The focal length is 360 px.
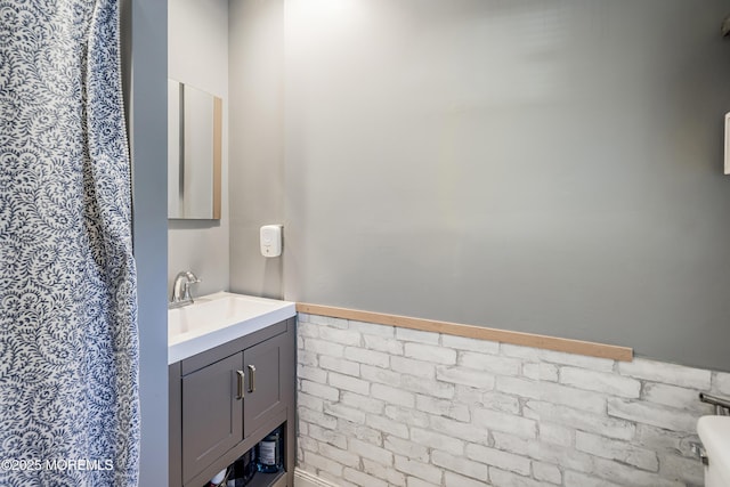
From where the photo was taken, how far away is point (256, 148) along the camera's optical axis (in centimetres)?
204

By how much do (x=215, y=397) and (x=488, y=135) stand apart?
1543 millimetres

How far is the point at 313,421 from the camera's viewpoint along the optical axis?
6.16 feet

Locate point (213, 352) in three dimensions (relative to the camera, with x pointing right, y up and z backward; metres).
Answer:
(-0.61, -0.44, -1.44)

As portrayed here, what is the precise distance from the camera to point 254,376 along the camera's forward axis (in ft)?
5.32

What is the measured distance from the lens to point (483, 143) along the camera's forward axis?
146 centimetres

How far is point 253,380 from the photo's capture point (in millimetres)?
1613

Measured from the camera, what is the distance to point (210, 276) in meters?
2.06

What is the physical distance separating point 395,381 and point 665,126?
1427mm

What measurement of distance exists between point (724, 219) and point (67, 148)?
6.28 feet

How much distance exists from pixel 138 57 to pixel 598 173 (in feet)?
5.01

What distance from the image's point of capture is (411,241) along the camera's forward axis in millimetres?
1614

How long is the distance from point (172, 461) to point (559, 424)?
4.70 feet

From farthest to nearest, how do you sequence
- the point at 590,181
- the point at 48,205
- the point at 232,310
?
the point at 232,310, the point at 590,181, the point at 48,205

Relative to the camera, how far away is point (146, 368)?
106cm

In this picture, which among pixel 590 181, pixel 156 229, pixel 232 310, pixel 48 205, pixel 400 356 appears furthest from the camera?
pixel 232 310

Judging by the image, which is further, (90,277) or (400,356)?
(400,356)

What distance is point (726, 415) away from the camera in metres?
1.09

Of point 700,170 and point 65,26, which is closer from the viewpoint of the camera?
point 65,26

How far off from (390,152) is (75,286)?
125 centimetres

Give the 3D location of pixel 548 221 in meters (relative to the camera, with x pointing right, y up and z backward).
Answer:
(0.70, 0.08, -1.35)

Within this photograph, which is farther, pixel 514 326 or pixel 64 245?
pixel 514 326

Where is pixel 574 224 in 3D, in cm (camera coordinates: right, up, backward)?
(77, 7, -131)
